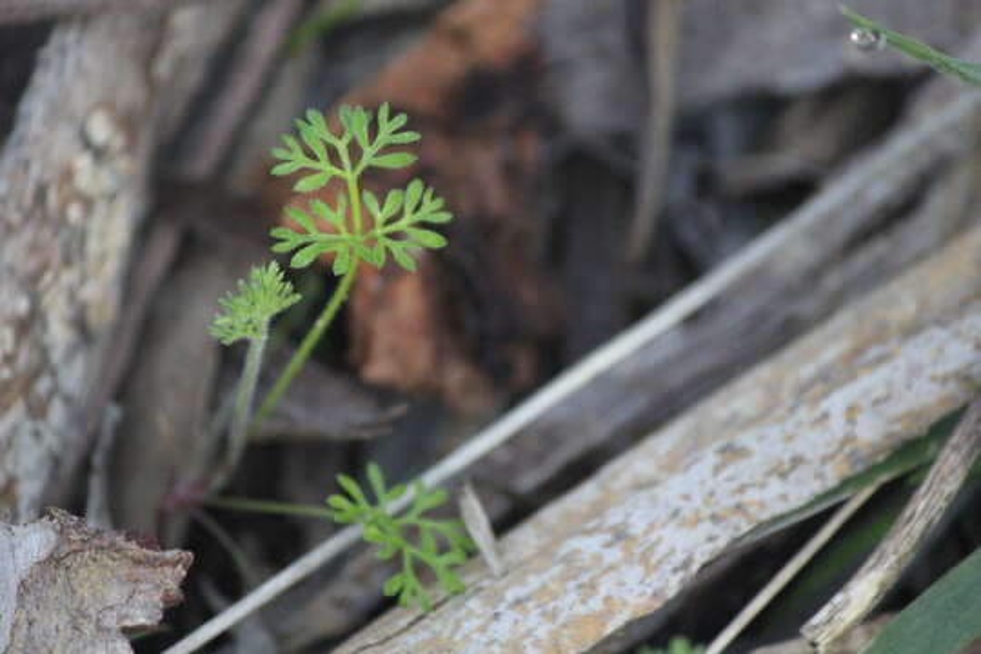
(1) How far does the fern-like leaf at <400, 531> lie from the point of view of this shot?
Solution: ~0.211 m.
